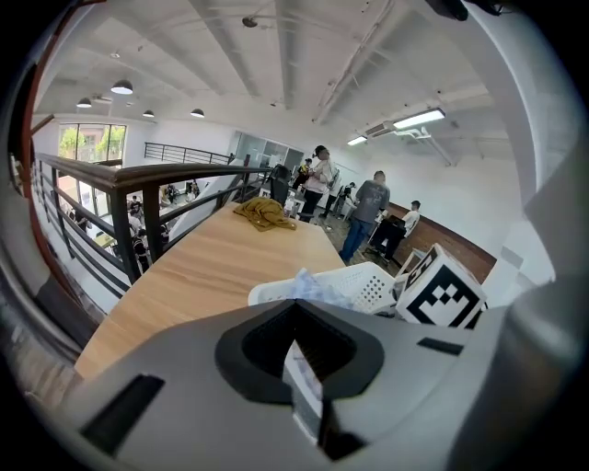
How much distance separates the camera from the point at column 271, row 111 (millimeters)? 4602 millimeters
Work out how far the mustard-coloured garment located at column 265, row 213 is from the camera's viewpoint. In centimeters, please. 87.3 centimeters
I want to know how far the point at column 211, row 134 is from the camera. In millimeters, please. 4679 millimeters
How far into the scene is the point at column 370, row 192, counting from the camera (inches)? 77.7 inches
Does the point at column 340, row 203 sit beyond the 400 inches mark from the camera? no
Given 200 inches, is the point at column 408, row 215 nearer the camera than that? yes
